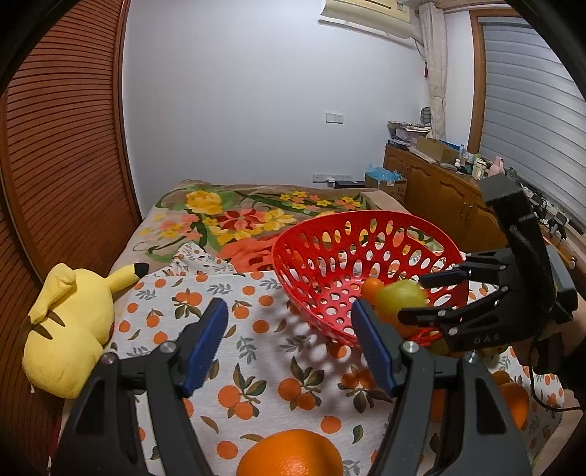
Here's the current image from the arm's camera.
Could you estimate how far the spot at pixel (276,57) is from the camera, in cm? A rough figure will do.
142
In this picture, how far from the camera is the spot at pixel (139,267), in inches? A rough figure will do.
22
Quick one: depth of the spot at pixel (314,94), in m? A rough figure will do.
1.67
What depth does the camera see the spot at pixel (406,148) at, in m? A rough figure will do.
1.76
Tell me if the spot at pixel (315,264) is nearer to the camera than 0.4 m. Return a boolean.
true
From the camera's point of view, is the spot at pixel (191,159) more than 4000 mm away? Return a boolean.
false
